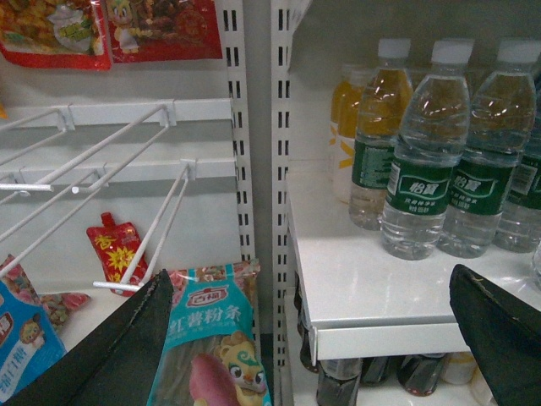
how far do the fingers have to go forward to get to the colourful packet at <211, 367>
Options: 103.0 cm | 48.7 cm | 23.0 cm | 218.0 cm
23.0 cm
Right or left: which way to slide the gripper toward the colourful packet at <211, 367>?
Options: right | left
left
